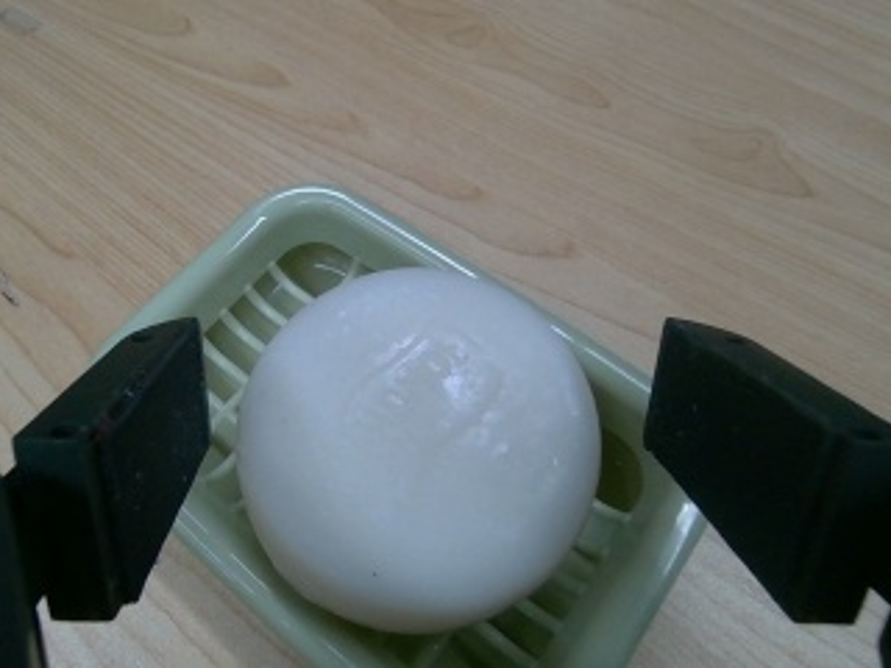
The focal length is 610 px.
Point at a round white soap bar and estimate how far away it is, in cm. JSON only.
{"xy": [421, 430], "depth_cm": 10.2}
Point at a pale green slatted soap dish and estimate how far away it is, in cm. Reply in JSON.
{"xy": [310, 240], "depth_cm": 15.7}
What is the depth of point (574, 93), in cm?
20.5
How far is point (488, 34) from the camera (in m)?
0.220
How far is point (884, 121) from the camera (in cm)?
19.4
